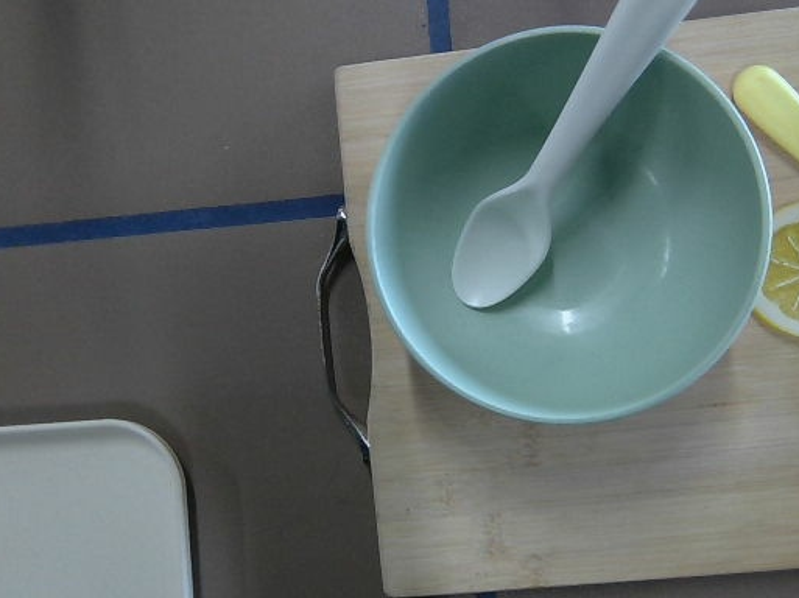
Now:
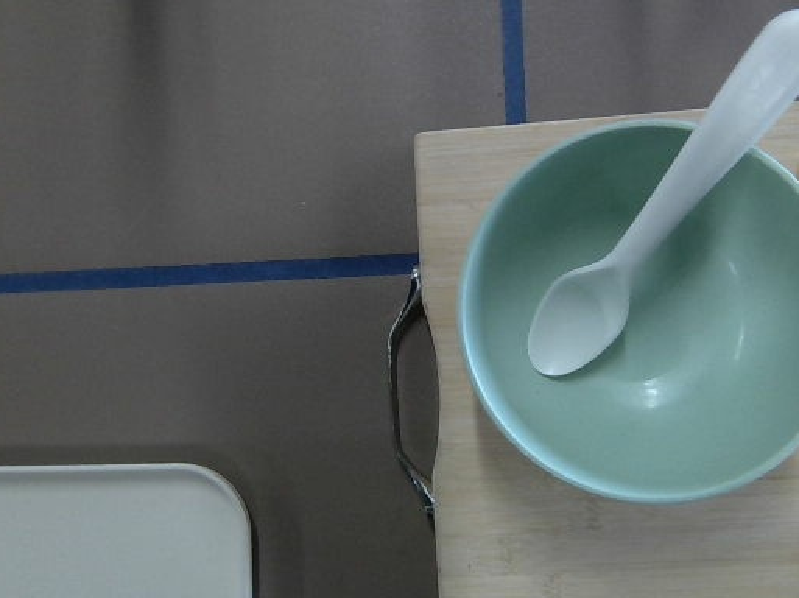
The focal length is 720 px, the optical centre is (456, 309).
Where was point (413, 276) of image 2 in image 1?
[339, 216]
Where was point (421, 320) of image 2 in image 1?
[351, 262]
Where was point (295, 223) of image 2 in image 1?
[217, 168]
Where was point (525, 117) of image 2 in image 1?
[450, 46]
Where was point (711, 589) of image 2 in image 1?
[654, 521]
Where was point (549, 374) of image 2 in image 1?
[474, 306]
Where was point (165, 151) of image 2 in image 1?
[81, 100]
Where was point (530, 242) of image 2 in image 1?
[447, 167]
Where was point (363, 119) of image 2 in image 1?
[283, 57]
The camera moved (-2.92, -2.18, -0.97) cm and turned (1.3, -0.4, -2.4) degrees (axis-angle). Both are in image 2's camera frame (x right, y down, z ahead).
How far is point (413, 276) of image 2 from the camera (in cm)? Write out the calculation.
Same point in image 1: (339, 216)
Lens distortion: small
Corrected for the turn = (339, 216) rotated by (-1.3, 0.4, 2.4) degrees = (348, 228)
Parallax in x = 348 - 413 = -65 px
Pixels from centre = 348 - 456 = -108 px
Depth = (focal length * move right - pixels from centre * move ahead) / parallax = (720 * (-2.92) - (-108) * (-0.97)) / (-65) = (-2102.4 - 104.76) / (-65) = -2207.16 / (-65) = 34.0 cm
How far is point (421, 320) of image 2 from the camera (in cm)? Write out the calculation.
Same point in image 1: (351, 262)
Lens distortion: small
Corrected for the turn = (351, 262) rotated by (-1.3, 0.4, 2.4) degrees = (358, 274)
Parallax in x = 358 - 421 = -63 px
Pixels from centre = 358 - 456 = -98 px
Depth = (focal length * move right - pixels from centre * move ahead) / parallax = (720 * (-2.92) - (-98) * (-0.97)) / (-63) = (-2102.4 - 95.06) / (-63) = -2197.46 / (-63) = 34.9 cm
